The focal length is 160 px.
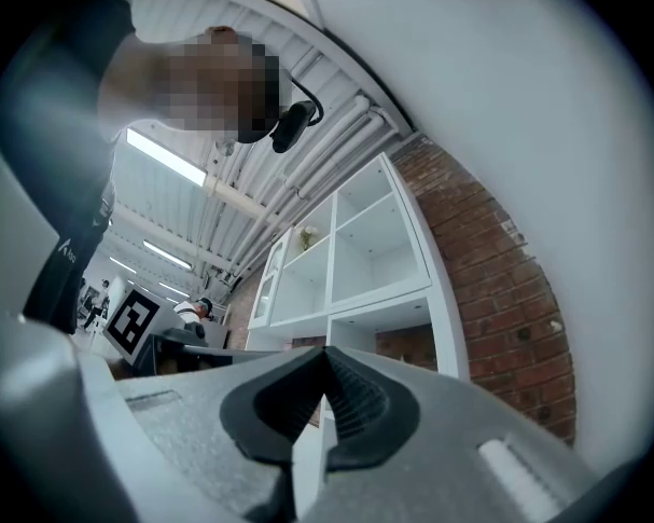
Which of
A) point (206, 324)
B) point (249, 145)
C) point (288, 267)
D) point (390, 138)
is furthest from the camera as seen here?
point (206, 324)

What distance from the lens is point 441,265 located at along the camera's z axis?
406mm

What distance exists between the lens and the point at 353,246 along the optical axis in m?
0.691

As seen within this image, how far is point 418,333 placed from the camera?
518 millimetres

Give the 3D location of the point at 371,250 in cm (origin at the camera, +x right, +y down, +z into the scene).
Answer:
(19.6, -4.8, 70.8)

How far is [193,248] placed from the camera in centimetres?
297.9

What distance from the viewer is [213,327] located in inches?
91.83

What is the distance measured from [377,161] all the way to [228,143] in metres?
1.301

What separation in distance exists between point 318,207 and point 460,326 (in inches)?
33.62

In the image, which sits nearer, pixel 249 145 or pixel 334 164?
pixel 334 164

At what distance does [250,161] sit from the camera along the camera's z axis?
163.2 centimetres

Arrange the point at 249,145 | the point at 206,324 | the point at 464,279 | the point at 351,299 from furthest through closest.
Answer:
the point at 206,324
the point at 249,145
the point at 464,279
the point at 351,299

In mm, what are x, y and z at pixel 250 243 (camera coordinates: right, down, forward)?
(-1147, -276, 2300)

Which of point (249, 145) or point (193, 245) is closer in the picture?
point (249, 145)

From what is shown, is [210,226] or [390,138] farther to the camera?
[210,226]

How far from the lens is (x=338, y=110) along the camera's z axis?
1.187m

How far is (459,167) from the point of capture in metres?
0.645

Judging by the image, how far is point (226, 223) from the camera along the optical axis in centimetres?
249.8

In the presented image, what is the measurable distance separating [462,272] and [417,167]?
765 millimetres

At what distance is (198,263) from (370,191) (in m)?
4.559

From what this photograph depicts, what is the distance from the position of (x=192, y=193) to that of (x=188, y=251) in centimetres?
160.9

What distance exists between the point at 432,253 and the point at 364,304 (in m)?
0.197

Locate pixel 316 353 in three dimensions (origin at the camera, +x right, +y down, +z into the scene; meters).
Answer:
(-0.007, 0.059, 0.097)
